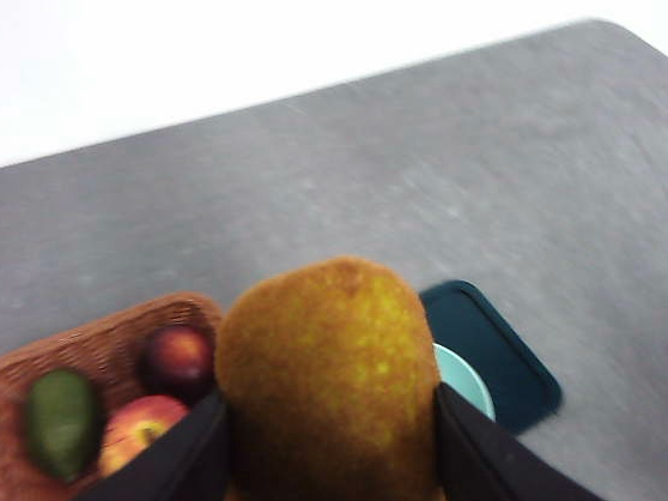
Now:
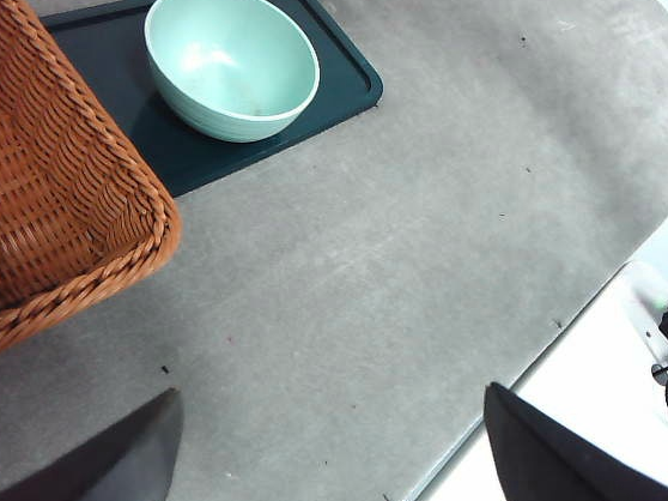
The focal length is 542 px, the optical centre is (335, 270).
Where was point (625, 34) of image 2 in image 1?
out of view
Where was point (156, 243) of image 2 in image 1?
out of view
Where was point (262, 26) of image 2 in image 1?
[439, 364]
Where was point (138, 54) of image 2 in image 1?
hidden
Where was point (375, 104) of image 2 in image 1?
[552, 413]
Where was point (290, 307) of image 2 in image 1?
out of view
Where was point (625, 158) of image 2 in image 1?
out of view
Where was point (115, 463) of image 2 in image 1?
on the gripper
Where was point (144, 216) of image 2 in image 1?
out of view
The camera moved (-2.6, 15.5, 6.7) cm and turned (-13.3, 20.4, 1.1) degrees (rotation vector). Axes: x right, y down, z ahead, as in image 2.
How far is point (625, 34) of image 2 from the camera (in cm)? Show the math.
In image 1: out of view, so can't triangulate
Depth: about 74.0 cm
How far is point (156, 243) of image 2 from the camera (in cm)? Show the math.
In image 1: out of view, so can't triangulate
Depth: about 28.9 cm
